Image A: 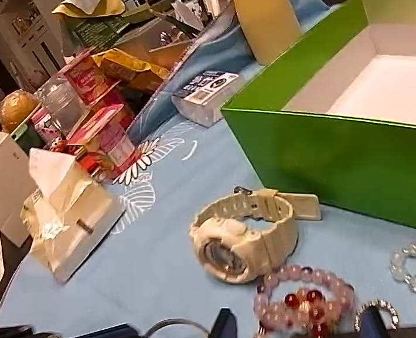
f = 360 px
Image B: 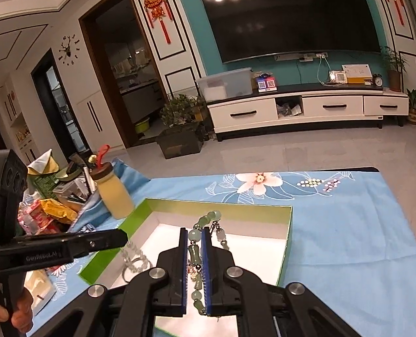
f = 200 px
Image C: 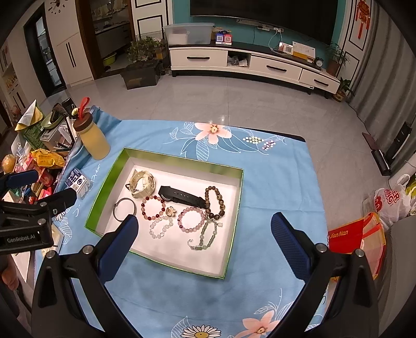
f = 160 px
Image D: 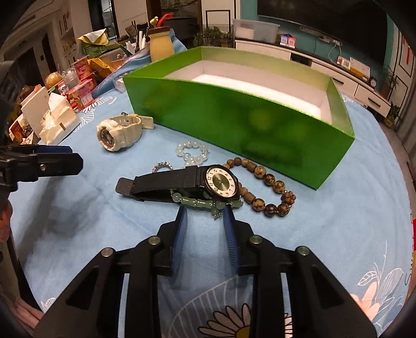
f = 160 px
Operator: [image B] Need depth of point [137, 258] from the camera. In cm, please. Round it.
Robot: 33 centimetres
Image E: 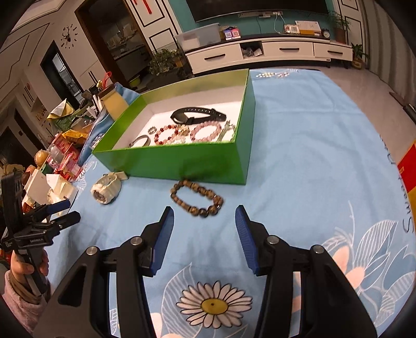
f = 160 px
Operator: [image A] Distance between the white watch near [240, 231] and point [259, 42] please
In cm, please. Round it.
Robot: 32 centimetres
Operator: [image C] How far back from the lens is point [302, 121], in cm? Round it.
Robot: 125 centimetres
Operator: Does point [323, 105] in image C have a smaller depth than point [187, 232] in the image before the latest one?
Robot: No
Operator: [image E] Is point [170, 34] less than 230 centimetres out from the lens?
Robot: Yes
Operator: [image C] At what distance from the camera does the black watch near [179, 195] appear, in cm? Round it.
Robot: 33 centimetres
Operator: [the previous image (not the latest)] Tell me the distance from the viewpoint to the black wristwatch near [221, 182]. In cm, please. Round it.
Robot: 13 centimetres
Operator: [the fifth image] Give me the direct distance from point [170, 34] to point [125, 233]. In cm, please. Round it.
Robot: 221 centimetres
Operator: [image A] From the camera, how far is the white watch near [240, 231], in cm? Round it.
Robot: 19 centimetres
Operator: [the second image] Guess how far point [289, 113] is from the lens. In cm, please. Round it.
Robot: 167 centimetres
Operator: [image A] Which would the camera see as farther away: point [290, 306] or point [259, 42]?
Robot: Point [259, 42]
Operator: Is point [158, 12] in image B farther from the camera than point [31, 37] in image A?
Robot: No
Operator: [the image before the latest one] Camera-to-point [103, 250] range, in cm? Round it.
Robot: 6 centimetres
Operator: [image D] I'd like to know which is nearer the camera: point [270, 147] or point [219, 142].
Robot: Point [270, 147]
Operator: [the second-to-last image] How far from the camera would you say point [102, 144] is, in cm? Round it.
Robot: 18 centimetres
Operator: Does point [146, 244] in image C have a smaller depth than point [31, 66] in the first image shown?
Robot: Yes
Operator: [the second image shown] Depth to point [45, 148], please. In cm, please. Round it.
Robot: 288 centimetres
